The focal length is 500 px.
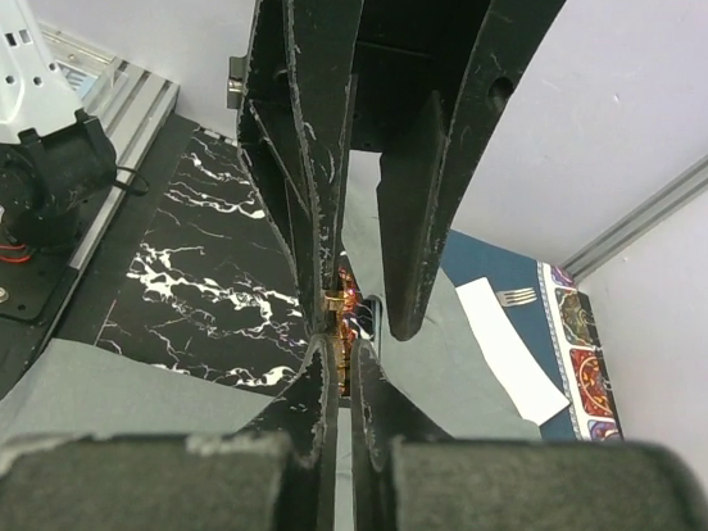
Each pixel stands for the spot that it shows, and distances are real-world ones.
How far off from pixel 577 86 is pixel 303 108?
0.64 meters

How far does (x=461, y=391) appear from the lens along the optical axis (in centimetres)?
60.4

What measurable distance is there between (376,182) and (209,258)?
31.2 centimetres

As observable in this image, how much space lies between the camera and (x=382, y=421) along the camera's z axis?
0.280 feet

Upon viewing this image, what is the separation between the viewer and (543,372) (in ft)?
2.29

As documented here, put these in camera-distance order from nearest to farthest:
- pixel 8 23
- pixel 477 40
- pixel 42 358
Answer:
pixel 477 40
pixel 8 23
pixel 42 358

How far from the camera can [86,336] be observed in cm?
46.5

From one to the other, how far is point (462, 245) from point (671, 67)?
13.77 inches

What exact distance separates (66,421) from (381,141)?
0.38 meters

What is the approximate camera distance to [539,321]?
0.77 meters

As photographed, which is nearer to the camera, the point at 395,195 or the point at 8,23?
the point at 395,195

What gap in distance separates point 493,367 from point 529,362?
70 mm

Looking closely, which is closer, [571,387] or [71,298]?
[71,298]

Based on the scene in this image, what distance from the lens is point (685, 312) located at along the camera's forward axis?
700 mm

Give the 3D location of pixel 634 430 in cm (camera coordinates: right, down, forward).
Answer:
(40.2, 23.6, 70.9)

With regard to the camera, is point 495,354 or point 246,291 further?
point 495,354

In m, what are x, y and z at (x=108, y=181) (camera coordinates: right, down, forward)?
(-0.218, -0.075, 0.445)

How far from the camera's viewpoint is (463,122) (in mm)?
141

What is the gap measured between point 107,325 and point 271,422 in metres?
0.46

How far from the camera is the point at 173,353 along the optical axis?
0.49 metres

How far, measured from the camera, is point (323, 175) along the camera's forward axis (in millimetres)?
138

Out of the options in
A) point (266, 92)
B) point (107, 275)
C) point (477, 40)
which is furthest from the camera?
point (107, 275)

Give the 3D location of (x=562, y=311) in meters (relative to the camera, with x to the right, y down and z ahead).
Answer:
(0.338, 0.074, 0.811)
